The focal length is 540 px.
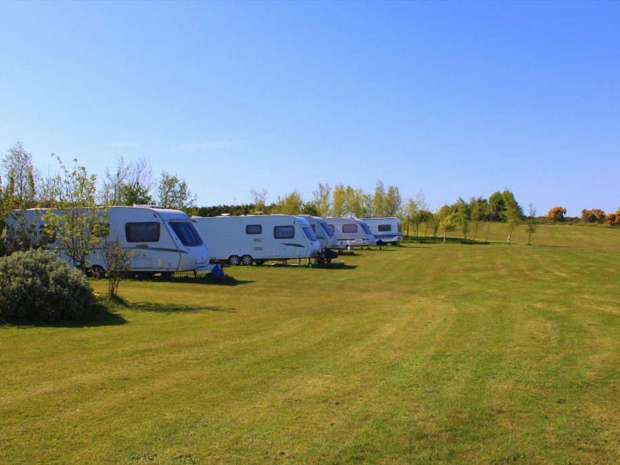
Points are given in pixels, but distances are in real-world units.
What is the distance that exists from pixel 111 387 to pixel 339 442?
2.77 metres

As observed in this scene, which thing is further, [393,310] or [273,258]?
[273,258]

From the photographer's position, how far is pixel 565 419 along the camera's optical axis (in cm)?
505

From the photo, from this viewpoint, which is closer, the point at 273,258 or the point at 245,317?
the point at 245,317

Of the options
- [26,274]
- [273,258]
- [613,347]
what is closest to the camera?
[613,347]

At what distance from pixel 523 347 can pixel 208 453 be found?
18.2ft

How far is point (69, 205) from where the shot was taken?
14323 mm

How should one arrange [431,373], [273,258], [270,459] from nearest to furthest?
[270,459]
[431,373]
[273,258]

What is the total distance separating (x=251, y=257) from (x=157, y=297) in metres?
12.7

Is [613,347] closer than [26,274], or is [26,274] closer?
[613,347]

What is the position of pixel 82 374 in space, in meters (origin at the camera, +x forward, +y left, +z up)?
(6.33, 2.67, -1.67)

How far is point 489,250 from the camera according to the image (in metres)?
37.8

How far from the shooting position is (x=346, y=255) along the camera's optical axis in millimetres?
34059

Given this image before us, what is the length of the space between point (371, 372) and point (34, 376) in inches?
155

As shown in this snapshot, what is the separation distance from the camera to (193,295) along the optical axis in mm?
14658

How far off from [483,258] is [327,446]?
91.9 ft

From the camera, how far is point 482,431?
474cm

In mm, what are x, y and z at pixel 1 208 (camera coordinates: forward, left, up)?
(13992, 7969, 613)

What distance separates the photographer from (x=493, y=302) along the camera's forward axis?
13538 millimetres

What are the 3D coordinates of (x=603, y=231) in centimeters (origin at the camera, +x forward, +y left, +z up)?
(6842, -3774, 8)

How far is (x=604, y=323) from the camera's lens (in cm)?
1027

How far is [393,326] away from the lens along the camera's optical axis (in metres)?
9.96

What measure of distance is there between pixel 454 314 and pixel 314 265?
14.5 m
